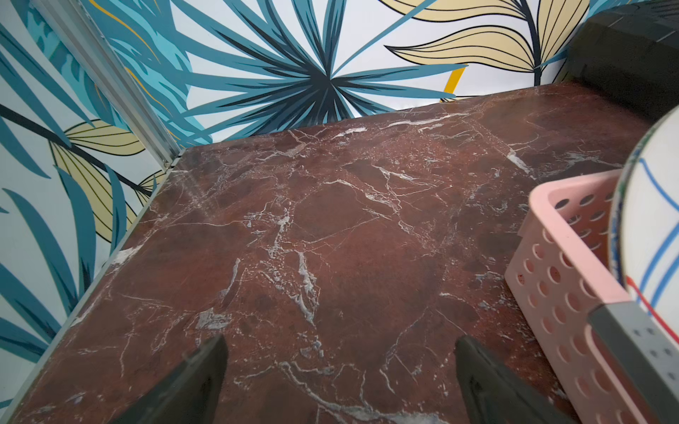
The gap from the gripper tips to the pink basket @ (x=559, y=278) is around 4.7 in.
